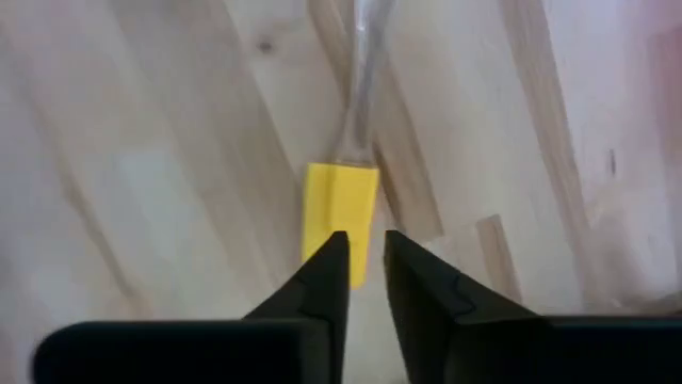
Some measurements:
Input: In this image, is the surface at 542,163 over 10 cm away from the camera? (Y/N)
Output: Y
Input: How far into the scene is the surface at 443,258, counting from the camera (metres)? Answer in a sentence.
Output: In this image, the depth of the surface at 443,258 is roughly 0.174 m.
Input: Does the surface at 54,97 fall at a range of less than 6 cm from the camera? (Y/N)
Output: N
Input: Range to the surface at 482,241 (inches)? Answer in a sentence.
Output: The surface at 482,241 has a depth from the camera of 6.8 in.
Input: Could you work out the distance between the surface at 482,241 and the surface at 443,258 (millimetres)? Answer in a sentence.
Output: The segment joining the surface at 482,241 and the surface at 443,258 has a length of 21 mm.
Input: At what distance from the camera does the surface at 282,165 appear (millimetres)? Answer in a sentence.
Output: Looking through the camera, the surface at 282,165 is about 158 mm away.
